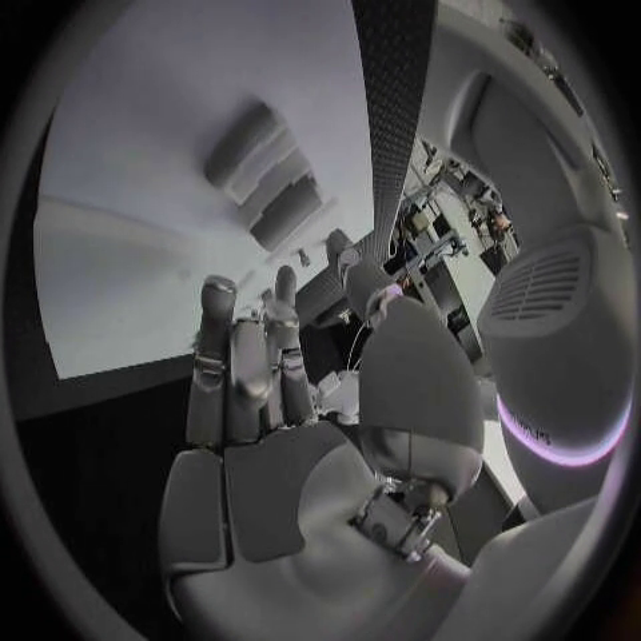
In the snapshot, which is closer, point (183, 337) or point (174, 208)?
point (174, 208)

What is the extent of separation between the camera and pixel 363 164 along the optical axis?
16.8 cm

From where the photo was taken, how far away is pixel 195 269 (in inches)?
6.00

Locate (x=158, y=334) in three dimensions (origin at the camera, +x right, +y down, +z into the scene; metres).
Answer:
(-0.209, 0.016, 0.183)

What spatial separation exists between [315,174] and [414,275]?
1.255m

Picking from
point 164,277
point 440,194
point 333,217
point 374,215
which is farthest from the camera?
point 440,194

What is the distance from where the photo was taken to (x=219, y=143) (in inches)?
3.16

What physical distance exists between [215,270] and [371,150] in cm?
20.1

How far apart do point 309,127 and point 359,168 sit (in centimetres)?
9.0

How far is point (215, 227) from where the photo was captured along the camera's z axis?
132 mm

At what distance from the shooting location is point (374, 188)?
0.743ft

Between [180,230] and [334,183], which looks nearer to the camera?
[180,230]

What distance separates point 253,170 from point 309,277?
257 millimetres

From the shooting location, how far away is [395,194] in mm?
271

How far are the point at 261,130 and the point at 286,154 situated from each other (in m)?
0.029

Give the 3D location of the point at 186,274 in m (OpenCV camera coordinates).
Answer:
(-0.128, -0.036, 0.148)

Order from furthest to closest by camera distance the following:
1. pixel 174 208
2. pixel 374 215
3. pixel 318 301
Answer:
pixel 318 301
pixel 374 215
pixel 174 208

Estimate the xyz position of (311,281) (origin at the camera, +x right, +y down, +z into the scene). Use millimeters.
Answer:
(-9, -69, 396)

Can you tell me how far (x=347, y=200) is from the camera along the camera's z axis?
0.213m

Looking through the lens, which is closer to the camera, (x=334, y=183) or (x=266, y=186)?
(x=266, y=186)

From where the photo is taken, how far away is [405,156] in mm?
192

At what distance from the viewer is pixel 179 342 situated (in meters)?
0.239

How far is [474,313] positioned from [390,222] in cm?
367.4
